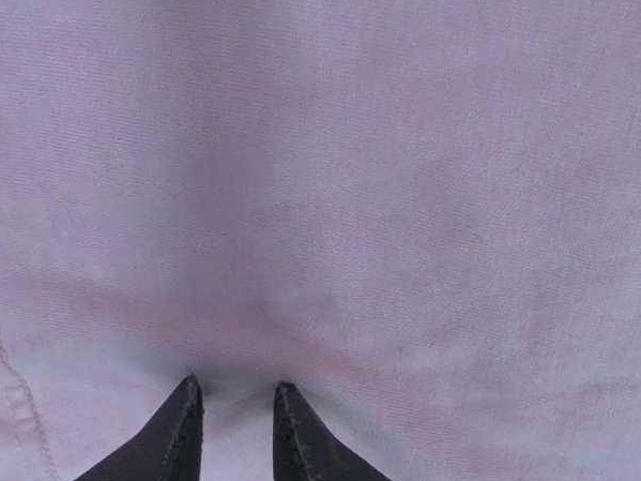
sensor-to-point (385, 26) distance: 11.3 cm.
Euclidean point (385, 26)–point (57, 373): 9.9 cm.
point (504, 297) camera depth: 13.1 cm.
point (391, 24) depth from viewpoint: 11.3 cm.
